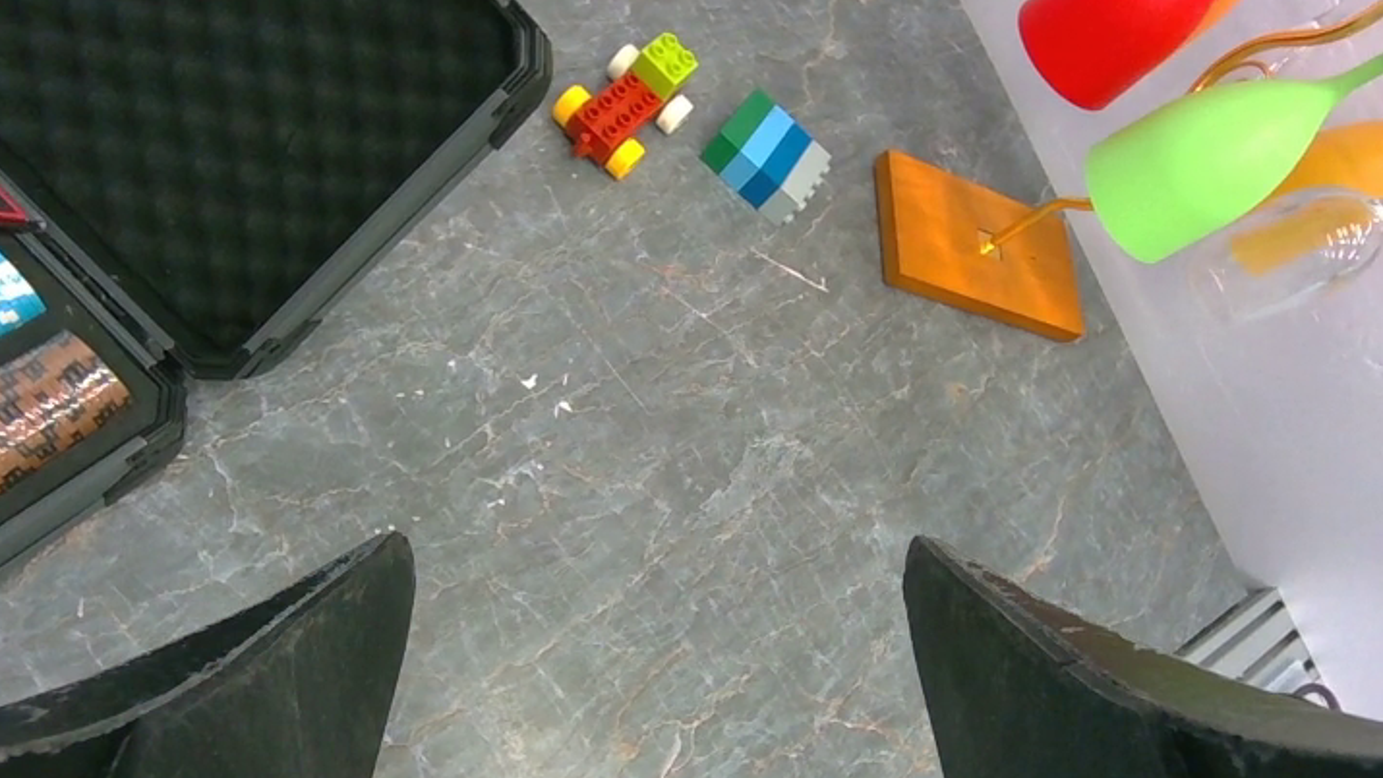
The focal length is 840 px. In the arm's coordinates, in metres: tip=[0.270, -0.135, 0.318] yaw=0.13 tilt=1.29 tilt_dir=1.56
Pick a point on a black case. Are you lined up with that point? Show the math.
Black case: at (229, 128)
Going straight down, the gripper lands at: (396, 696)
Offset right in the image ≈ -0.111 m
Offset up in the image ≈ 0.225 m
Image right, in the arm's axes = (cos(yaw), sin(yaw)) = (cos(0.13), sin(0.13)) = (0.992, 0.130)
Image up, in the arm's axes = (-sin(yaw), cos(yaw)) = (-0.130, 0.992)
Move = offset right · image right + offset up · image up = -0.111 · (0.992, 0.130) + 0.225 · (-0.130, 0.992) = (-0.139, 0.209) m
Target = tip + move = (0.270, -0.135) + (-0.139, 0.209) = (0.131, 0.074) m
Distance to move = √((-0.139)² + 0.209²) = 0.251 m
Lined up (within 0.02 m)? 0.251 ≥ 0.02, so no
